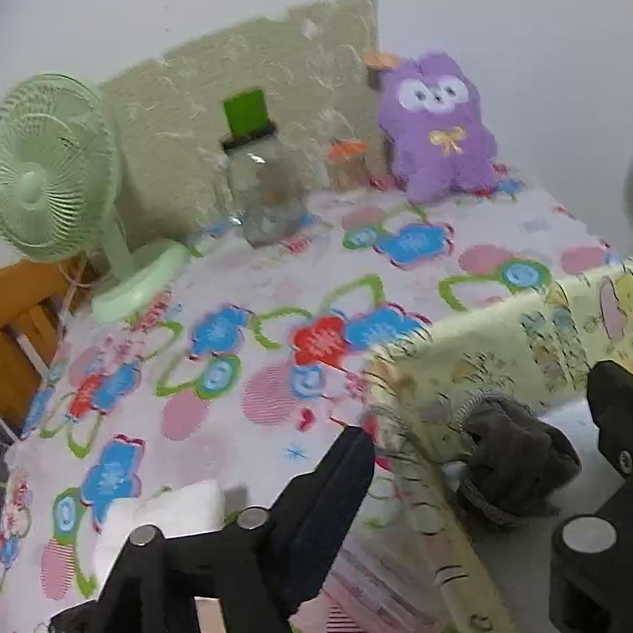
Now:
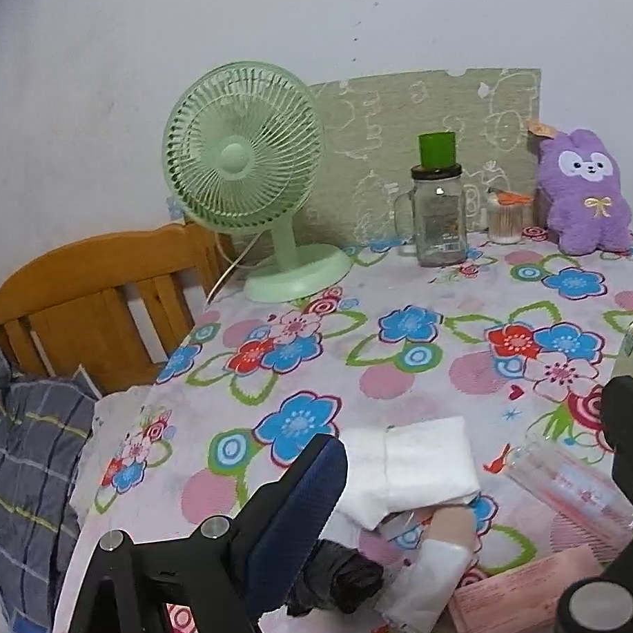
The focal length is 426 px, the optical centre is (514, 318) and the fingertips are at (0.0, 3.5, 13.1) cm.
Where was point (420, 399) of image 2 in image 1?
[208, 437]
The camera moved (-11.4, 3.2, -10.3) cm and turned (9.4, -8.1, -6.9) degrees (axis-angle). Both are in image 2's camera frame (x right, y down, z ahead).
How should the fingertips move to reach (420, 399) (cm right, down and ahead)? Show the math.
In image 1: (208, 437)
Lens distortion: too large to triangulate
Estimated depth ~ 35.8 cm
Right of the camera ~ -8.1 cm
Down from the camera ~ 7.0 cm
Offset = (right, down, depth) - fingertips = (-8.1, 7.0, 35.8) - (0.0, 3.5, 13.1) = (-8.1, 3.5, 22.7) cm
Would closing now pinch that exact spot? no
